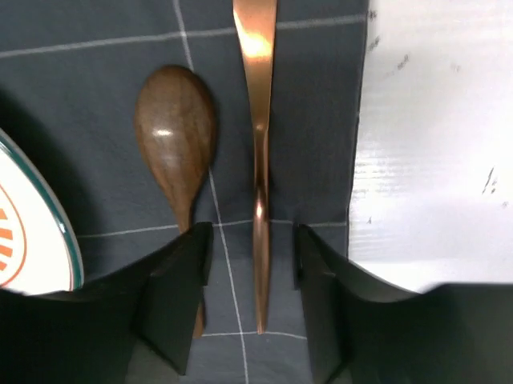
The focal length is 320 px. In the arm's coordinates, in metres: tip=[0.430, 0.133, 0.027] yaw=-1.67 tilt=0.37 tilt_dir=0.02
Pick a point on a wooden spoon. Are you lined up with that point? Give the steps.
Wooden spoon: pixel (175, 115)
Spot straight below the gripper: (252, 223)
Offset right in the image ≈ -0.029 m
Offset up in the image ≈ 0.055 m
Image right, in the arm's axes = (cos(yaw), sin(yaw)) = (cos(-1.67), sin(-1.67)) = (-0.099, -0.995)
Image up, in the arm's axes = (-sin(yaw), cos(yaw)) = (0.995, -0.099)
Move = offset right × image right + offset up × image up = -0.029 × (-0.099, -0.995) + 0.055 × (0.995, -0.099) = (0.058, 0.023) m
New position = tip + move = (0.430, 0.133) + (0.058, 0.023) = (0.488, 0.156) m
Length of the move = √(0.058² + 0.023²) = 0.062 m
Lined up (within 0.02 m)? 0.062 ≥ 0.02, so no
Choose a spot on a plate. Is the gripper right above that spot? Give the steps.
Plate: pixel (40, 252)
Spot straight below the gripper: (252, 223)
Offset right in the image ≈ -0.110 m
Offset up in the image ≈ -0.017 m
Image right, in the arm's axes = (cos(yaw), sin(yaw)) = (cos(-1.67), sin(-1.67)) = (-0.099, -0.995)
Image up, in the arm's axes = (-sin(yaw), cos(yaw)) = (0.995, -0.099)
Move = offset right × image right + offset up × image up = -0.110 × (-0.099, -0.995) + (-0.017) × (0.995, -0.099) = (-0.006, 0.111) m
New position = tip + move = (0.430, 0.133) + (-0.006, 0.111) = (0.424, 0.244) m
Length of the move = √((-0.006)² + 0.111²) = 0.111 m
Lined up (within 0.02 m)? 0.111 ≥ 0.02, so no
